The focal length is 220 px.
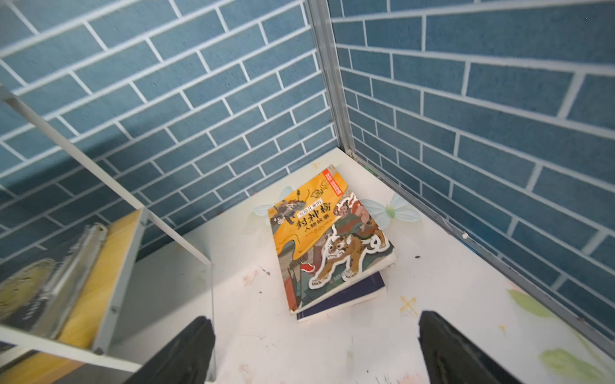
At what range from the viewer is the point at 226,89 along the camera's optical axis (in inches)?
18.19

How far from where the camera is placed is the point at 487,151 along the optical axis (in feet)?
0.89

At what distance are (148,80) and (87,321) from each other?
381mm

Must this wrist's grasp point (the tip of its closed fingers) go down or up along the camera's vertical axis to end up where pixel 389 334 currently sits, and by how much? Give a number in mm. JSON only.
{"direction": "down", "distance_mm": 110}

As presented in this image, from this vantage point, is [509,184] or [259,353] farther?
[259,353]

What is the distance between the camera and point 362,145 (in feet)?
1.88

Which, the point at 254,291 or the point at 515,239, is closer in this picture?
the point at 515,239

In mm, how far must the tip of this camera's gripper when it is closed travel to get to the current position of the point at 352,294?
238

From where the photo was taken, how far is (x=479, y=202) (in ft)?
1.05

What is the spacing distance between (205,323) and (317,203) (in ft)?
1.15

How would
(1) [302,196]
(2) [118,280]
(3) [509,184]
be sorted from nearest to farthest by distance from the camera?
(2) [118,280] → (3) [509,184] → (1) [302,196]

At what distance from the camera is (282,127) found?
0.56 meters

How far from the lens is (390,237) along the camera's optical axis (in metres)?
0.36

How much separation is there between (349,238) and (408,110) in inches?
8.81

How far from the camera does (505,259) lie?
32.2 centimetres

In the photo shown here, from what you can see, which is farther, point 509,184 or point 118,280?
point 509,184

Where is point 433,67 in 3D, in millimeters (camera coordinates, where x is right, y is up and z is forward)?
(163, 161, 285)

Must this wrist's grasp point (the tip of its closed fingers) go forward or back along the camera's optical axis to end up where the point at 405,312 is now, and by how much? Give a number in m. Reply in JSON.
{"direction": "forward", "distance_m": 0.188}

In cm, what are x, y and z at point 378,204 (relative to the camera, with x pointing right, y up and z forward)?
(13.3, -1.2, 42.0)

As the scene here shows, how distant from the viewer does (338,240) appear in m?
0.36

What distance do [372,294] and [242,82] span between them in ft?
1.51

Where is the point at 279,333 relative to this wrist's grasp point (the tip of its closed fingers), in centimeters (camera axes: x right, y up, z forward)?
(-4.5, -13.3, 21.9)

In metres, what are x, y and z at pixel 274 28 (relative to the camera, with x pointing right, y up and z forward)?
(-0.072, 0.325, 0.442)

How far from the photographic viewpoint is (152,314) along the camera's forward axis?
1.335 feet

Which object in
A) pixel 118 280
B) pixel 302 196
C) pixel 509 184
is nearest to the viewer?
pixel 118 280

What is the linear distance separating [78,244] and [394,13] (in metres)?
0.50

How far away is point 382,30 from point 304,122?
27.6 cm
